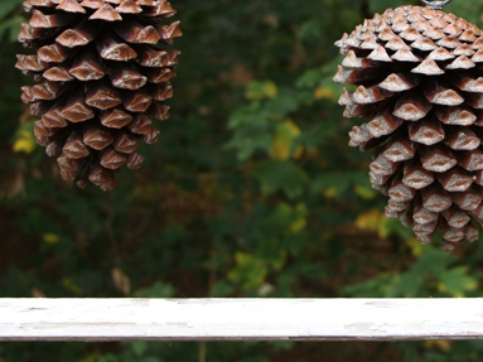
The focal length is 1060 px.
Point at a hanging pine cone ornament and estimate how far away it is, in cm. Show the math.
Pixel: (429, 116)
Edge pixels: (404, 8), (457, 242)
Size in pixels = √((457 − 404)² + (242 − 8)²) = 240 px
Real size ≈ 13.0 cm
Distance from the camera = focal length × real size ÷ size in pixels = 1060 × 13.0 ÷ 240 = 57.4 cm
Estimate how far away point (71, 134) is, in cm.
60.0
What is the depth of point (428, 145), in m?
0.569
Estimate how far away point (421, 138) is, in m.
0.565
